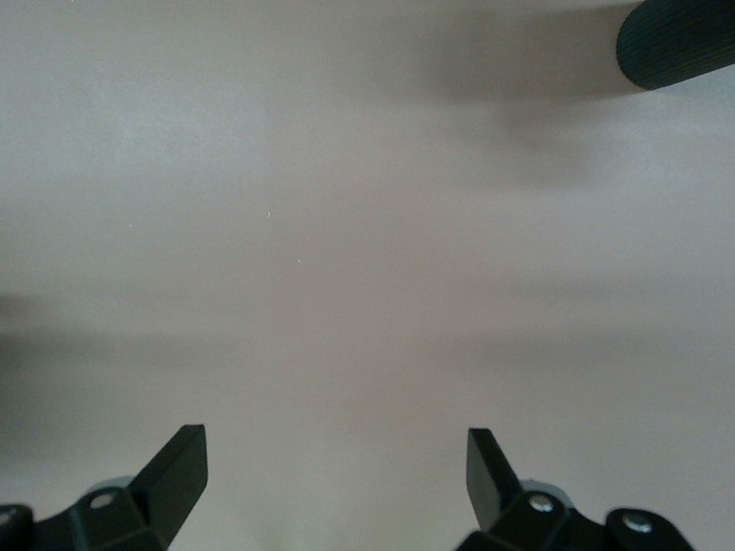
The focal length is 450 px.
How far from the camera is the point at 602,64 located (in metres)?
0.50

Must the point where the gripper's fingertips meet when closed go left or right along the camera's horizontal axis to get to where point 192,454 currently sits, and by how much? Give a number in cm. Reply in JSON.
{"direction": "left", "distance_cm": 4.5}

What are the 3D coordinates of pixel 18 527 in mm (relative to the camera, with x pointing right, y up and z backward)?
(-76, -54, -96)

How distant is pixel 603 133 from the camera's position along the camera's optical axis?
1.703 ft

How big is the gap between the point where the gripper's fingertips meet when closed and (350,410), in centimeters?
44.8

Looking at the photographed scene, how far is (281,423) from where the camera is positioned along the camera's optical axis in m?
0.60

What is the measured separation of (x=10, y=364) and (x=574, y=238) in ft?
2.46

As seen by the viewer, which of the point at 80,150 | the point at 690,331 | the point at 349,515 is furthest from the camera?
the point at 349,515

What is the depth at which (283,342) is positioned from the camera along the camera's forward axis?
576 millimetres

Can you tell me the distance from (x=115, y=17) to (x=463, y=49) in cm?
39.5

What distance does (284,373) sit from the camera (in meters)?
0.59

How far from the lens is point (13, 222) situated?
0.55 meters

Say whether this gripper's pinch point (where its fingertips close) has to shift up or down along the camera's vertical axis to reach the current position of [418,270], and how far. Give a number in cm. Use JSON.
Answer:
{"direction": "up", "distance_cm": 6.8}

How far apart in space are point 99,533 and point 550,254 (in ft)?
1.77

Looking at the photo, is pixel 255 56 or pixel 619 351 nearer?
pixel 255 56

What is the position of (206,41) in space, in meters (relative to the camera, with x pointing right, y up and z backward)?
(-0.187, 0.268, -0.502)

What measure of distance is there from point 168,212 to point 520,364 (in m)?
0.49

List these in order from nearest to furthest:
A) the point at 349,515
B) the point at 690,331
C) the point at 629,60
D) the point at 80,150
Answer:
1. the point at 629,60
2. the point at 80,150
3. the point at 690,331
4. the point at 349,515

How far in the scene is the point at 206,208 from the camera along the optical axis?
0.54 meters

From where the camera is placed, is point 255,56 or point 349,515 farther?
point 349,515

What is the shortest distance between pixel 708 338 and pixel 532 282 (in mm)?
246

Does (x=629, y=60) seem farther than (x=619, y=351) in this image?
No

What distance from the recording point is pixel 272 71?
1.666ft

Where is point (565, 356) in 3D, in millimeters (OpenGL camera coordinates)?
(255, -103, -577)

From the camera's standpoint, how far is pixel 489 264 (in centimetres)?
55.3

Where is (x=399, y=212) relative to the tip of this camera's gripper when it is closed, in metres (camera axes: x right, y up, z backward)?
(0.046, 0.138, -0.377)

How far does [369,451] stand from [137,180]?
46.0 centimetres
